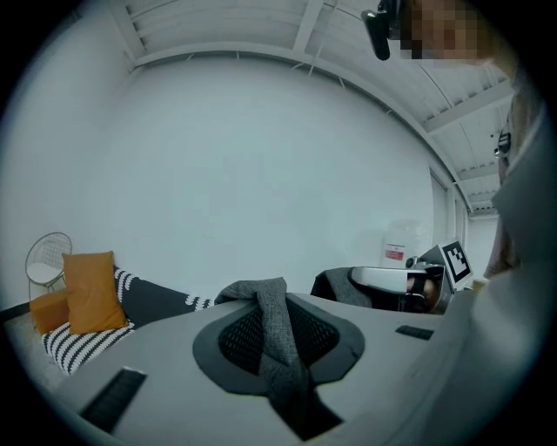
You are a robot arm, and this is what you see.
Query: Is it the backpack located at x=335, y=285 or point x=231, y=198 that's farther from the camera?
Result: When the backpack located at x=335, y=285 and point x=231, y=198 are compared by camera distance, the farther is point x=231, y=198.
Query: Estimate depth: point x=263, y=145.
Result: Measured from the camera, point x=263, y=145 is 78.0 cm away.
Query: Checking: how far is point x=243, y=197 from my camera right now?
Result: Seen from the camera, point x=243, y=197 lies at a depth of 74.5 cm.
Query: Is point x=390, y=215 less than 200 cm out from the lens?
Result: yes
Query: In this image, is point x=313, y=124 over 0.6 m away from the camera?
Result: yes
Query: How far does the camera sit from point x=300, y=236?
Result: In this image, the depth of point x=300, y=236 is roughly 79.9 cm.
